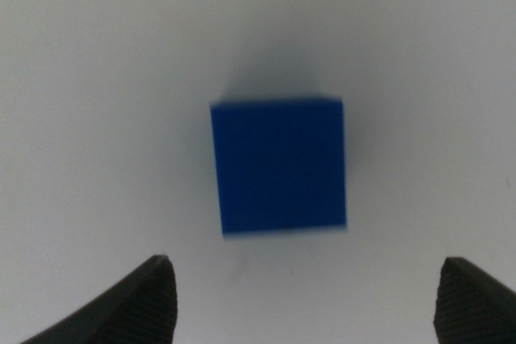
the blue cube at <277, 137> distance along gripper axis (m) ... 0.059
